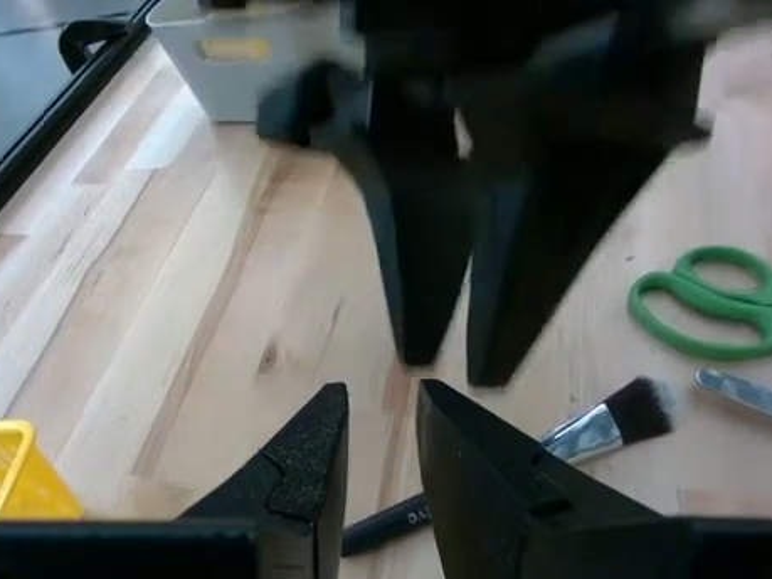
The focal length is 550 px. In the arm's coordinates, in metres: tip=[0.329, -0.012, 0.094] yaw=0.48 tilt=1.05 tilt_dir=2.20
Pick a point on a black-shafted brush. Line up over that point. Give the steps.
Black-shafted brush: at (631, 418)
Where the gripper would land: (437, 555)
Error right in the image ≈ 0.078 m
Error up in the image ≈ 0.042 m
Image right, in the arm's axes = (cos(yaw), sin(yaw)) = (cos(0.48), sin(0.48)) = (0.887, 0.462)
Image up, in the arm's axes = (-sin(yaw), cos(yaw)) = (-0.462, 0.887)
Move = error right × image right + error up × image up = 0.078 × (0.887, 0.462) + 0.042 × (-0.462, 0.887) = (0.050, 0.073) m
New position = tip + move = (0.329, -0.012) + (0.050, 0.073) = (0.379, 0.061) m
Length of the move = √(0.050² + 0.073²) = 0.088 m
Lined up before the move (within 0.02 m)? 0.088 ≥ 0.02, so no
